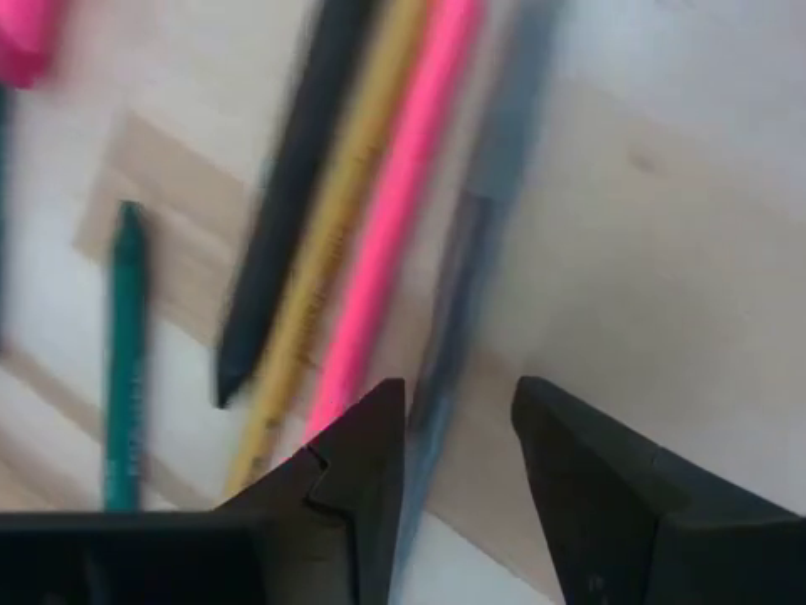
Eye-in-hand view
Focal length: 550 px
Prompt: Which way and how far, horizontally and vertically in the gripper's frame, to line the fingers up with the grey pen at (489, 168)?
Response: 0.3 centimeters to the right, then 4.4 centimeters up

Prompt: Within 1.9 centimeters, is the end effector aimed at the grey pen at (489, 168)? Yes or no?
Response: No

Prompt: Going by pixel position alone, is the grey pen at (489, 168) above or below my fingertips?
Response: Above

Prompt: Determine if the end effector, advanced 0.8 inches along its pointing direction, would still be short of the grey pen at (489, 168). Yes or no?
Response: No

